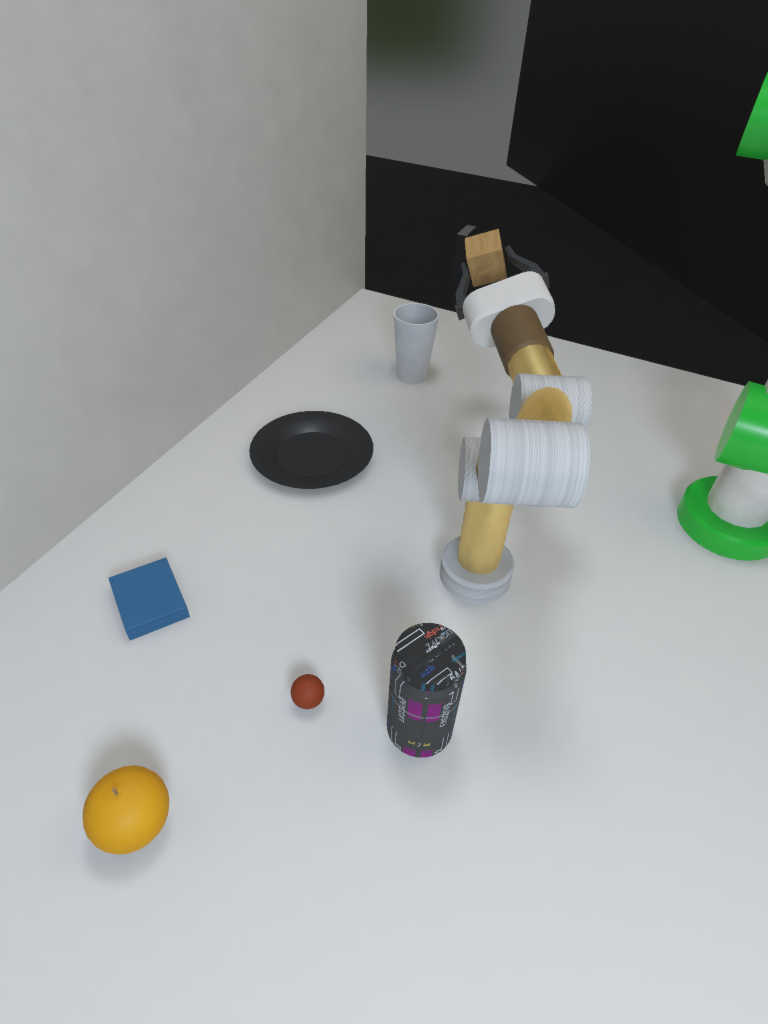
[request] The ball near x=307, y=691 or the cup near x=414, y=340, farther from camera?
[reply] the cup
[request] Which has more distance from the camera: the point at x=452, y=541 or the plate near x=311, y=449?
[reply] the plate near x=311, y=449
[request] I'd like to know how much farther the point at x=363, y=452 is than the box near x=148, y=598 from where the camera is. (in mm)
[reply] approx. 201 mm
[request] Where along the depth axis is the point at x=755, y=146, counting from the camera? (in mm)
[reply] approx. 821 mm
[request] Which has the larger distance to the camera, the point at x=452, y=521 or the point at x=450, y=714?
[reply] the point at x=452, y=521
[request] Can you tell how far the point at x=445, y=369 is from the camera? (in mm)
[reply] approx. 1073 mm
[request] In three-dimensional space, how far apart are the ball near x=307, y=691 and the cup near x=414, y=340? (in mm)
[reply] approx. 586 mm
